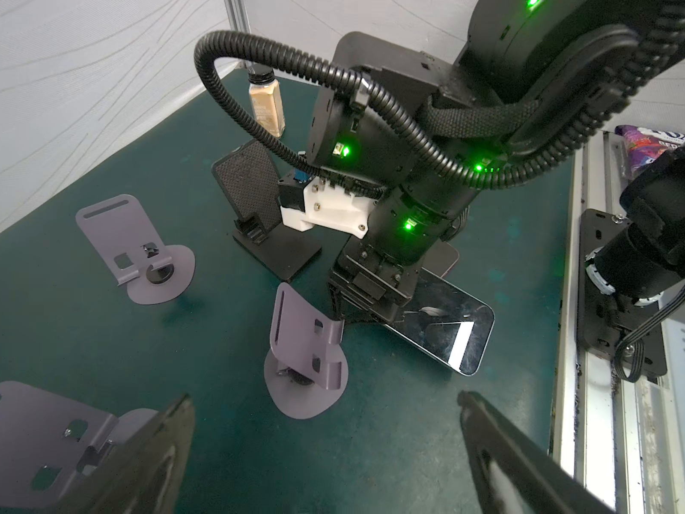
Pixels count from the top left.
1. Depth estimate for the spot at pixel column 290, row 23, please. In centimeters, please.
about 60 centimeters
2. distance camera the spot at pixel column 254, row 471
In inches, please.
about 10 inches
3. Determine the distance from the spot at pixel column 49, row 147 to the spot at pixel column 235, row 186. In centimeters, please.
about 38 centimeters
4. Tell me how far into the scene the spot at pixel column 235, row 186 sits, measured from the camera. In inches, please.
about 12 inches
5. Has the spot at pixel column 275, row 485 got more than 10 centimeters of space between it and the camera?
yep
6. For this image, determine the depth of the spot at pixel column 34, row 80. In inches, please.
about 15 inches
